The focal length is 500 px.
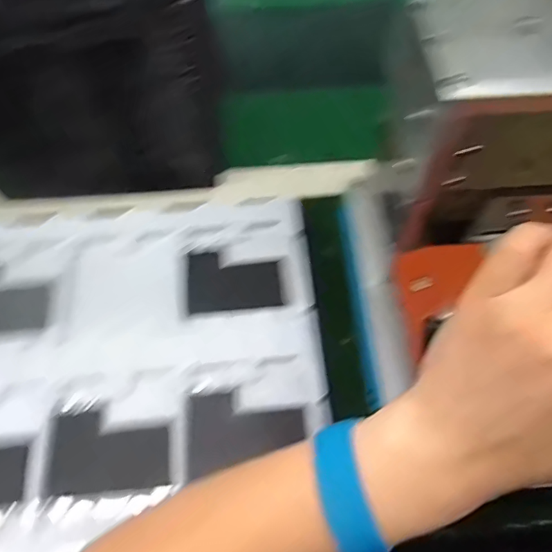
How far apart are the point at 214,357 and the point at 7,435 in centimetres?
15.8

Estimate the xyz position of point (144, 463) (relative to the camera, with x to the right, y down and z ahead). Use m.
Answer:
(-0.117, 0.166, 0.463)

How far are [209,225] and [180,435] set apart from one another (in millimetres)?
184

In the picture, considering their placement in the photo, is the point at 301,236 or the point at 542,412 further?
the point at 301,236

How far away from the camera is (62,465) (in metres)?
0.435

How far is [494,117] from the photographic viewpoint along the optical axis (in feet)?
0.769

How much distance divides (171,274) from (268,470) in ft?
0.729

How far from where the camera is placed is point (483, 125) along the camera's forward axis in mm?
239

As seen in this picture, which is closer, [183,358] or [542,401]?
[542,401]

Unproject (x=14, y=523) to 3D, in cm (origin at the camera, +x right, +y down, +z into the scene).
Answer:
(-17.3, 16.3, 34.8)

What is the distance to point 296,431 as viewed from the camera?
1.252ft

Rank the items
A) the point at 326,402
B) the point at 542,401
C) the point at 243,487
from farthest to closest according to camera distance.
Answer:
the point at 326,402
the point at 243,487
the point at 542,401

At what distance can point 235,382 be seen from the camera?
39.9cm

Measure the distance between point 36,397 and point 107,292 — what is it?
96 mm

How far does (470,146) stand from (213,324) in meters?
0.253

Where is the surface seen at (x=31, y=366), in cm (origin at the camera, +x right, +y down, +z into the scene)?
(-19.4, 7.1, 40.7)

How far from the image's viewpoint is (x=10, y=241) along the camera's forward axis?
45.0cm

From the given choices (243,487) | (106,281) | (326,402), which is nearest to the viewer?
(243,487)

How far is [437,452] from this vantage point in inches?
8.34

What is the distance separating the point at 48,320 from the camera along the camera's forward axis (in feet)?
1.384

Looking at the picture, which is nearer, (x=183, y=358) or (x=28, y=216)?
(x=183, y=358)

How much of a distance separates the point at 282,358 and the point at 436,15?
265mm

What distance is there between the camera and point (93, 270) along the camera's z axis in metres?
0.438
